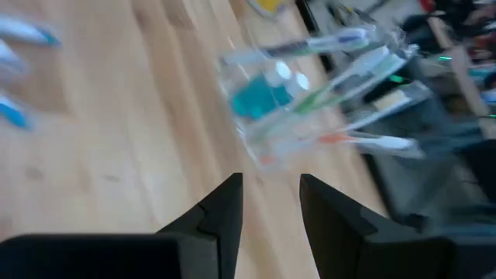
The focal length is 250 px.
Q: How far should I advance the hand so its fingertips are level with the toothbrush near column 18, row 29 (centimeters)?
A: 13.9 cm or so.
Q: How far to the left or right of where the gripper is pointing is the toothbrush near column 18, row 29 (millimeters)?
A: That's 209 mm left.
